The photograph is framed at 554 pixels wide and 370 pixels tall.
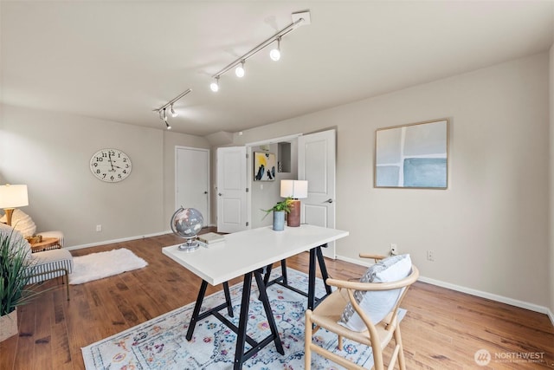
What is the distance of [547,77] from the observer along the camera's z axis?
2035 mm

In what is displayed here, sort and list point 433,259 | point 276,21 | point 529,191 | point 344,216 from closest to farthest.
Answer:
point 276,21
point 529,191
point 433,259
point 344,216

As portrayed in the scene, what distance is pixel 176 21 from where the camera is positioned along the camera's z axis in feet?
5.34

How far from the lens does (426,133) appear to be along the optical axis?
265 centimetres

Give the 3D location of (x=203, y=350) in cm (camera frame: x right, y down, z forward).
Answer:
(-53, 120, 166)

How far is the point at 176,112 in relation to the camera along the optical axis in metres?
3.79

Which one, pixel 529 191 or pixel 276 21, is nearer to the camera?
pixel 276 21

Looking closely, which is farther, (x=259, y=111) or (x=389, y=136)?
(x=259, y=111)

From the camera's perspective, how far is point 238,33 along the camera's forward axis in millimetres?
1764

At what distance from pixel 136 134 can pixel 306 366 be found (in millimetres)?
4957

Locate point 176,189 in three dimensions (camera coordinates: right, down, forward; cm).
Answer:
(-237, 10, 539)

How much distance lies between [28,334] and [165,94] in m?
2.70

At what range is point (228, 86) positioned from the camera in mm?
2775

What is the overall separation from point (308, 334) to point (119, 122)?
194 inches

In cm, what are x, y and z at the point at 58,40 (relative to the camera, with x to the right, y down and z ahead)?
(-176, -116, 184)

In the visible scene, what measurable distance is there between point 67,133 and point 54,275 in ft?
9.04

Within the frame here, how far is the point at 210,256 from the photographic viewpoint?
1.50 m

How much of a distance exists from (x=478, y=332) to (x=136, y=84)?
413 cm

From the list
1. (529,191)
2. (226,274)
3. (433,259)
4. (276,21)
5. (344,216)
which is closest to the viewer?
(226,274)

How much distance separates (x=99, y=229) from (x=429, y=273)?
17.5 feet

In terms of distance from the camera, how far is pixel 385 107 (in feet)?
9.82

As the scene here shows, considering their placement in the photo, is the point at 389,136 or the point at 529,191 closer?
the point at 529,191

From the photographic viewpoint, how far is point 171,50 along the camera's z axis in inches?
78.7
